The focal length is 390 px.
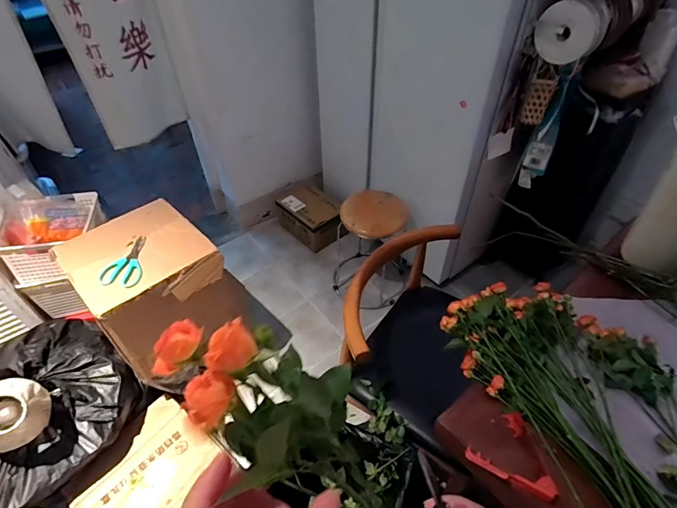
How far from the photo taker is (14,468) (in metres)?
1.059

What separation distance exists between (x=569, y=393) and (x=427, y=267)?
118.2cm

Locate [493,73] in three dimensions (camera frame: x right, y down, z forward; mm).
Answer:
(486, -563, 1223)

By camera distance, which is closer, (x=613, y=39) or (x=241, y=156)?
(x=613, y=39)

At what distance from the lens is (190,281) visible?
1.139 metres

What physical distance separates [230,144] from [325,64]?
602mm

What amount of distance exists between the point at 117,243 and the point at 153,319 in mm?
267

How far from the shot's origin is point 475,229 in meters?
1.730

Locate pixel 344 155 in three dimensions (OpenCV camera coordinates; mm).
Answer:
(33, -503, 2017)

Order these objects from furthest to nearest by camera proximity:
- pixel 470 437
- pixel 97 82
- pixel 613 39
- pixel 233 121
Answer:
pixel 233 121
pixel 97 82
pixel 613 39
pixel 470 437

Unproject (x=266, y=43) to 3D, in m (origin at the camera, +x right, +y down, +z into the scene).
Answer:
(-0.336, -0.980, 1.857)

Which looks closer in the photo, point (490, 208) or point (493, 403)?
point (493, 403)

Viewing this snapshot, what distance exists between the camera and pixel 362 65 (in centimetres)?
164.6

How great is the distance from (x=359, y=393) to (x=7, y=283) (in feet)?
3.886

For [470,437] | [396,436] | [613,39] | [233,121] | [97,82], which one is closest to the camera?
[470,437]

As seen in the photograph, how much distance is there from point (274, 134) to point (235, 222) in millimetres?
525

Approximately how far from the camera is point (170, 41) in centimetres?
169.4

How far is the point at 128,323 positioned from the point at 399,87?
128.4cm

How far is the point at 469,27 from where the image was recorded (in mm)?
1203

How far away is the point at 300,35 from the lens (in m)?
1.796

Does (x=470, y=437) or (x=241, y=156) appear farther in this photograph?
(x=241, y=156)

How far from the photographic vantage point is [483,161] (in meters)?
1.487

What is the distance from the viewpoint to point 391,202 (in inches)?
67.15
